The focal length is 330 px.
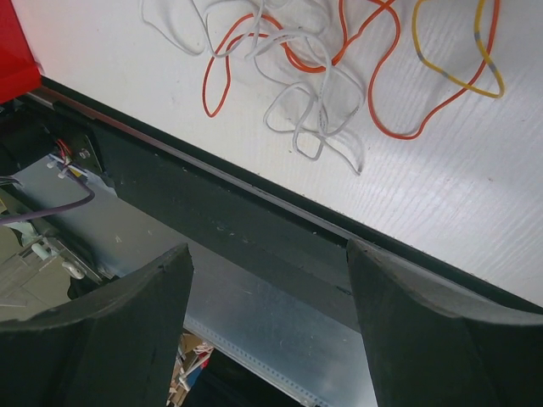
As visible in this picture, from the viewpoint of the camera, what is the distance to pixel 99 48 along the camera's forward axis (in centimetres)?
29.2

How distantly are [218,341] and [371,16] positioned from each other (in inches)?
27.47

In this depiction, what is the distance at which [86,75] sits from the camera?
1.079 feet

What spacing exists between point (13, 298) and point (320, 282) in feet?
2.588

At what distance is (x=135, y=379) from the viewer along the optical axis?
0.086m

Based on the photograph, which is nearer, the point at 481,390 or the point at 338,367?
the point at 481,390

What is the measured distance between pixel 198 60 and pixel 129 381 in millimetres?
224

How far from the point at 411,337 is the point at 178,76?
25.6cm

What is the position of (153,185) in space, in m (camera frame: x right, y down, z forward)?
(-0.142, -0.027, 0.397)

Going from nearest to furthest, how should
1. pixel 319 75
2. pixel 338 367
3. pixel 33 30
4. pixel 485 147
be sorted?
pixel 485 147, pixel 319 75, pixel 33 30, pixel 338 367

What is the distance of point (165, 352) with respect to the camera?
0.109 meters

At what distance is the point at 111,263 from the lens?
73.1 centimetres

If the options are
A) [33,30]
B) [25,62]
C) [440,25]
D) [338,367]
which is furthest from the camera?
[338,367]

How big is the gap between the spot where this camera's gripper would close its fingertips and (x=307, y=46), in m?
0.112

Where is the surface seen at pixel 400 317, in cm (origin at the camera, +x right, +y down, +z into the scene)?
(3.5, 3.0, 9.0)

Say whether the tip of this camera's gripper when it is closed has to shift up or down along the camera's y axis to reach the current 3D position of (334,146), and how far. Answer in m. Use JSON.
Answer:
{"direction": "up", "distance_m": 0.061}

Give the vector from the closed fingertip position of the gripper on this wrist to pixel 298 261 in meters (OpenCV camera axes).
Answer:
(0.028, 0.039, 0.199)

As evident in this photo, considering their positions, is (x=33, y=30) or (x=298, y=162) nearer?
(x=298, y=162)

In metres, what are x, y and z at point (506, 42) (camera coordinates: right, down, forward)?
(0.107, -0.075, 0.149)

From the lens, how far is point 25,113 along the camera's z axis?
16.27 inches

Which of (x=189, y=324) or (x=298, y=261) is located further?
(x=189, y=324)

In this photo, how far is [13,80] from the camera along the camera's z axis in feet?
1.134

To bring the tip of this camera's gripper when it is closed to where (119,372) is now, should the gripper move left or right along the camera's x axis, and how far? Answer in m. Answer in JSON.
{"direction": "left", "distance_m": 0.035}

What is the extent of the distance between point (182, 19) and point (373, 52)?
135mm

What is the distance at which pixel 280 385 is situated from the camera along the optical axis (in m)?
0.692

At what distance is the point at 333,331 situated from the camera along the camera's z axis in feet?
1.348

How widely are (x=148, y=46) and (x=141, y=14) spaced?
0.023 meters
